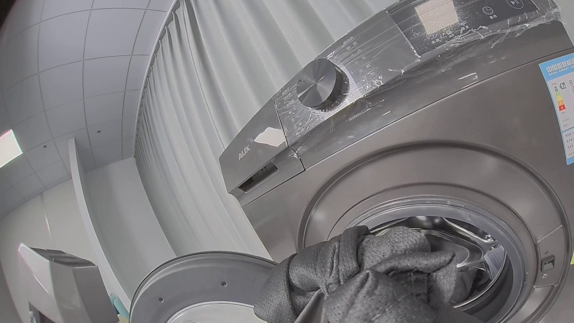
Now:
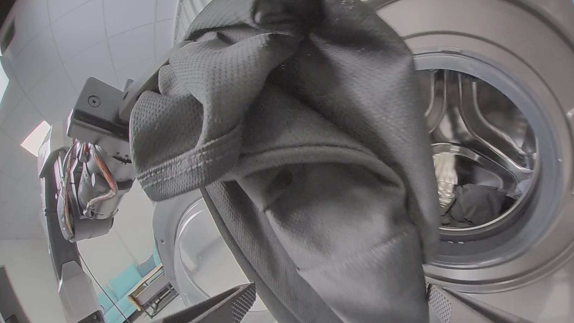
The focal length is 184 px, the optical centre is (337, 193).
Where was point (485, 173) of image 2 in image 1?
[454, 247]
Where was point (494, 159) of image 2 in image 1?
[462, 237]
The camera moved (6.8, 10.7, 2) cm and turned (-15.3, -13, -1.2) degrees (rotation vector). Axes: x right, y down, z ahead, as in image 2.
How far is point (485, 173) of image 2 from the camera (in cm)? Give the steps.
In image 1: (454, 247)
Lens distortion: too large to triangulate
Depth by eye ≈ 42.5 cm
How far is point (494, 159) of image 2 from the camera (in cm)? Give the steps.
In image 1: (462, 237)
Lens distortion: too large to triangulate
Depth by eye ≈ 37.5 cm
